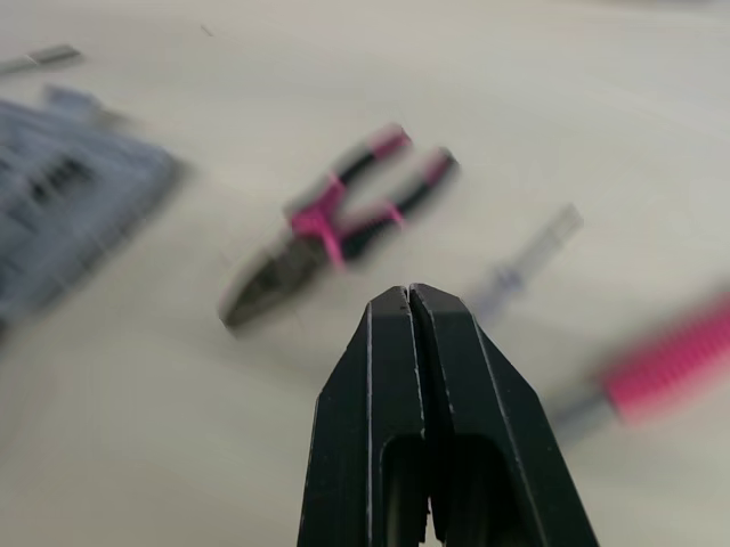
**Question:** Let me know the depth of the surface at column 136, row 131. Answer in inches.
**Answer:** That's 11.7 in.

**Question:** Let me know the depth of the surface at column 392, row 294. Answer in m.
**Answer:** 0.086 m or so.

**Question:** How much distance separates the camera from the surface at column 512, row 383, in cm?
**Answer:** The camera is 6.4 cm from the surface at column 512, row 383.

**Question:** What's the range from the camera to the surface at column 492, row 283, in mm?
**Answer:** I'd estimate 214 mm.

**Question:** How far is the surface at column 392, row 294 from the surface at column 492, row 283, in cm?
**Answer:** roughly 14.0 cm

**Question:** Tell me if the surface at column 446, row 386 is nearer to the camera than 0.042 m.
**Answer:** No

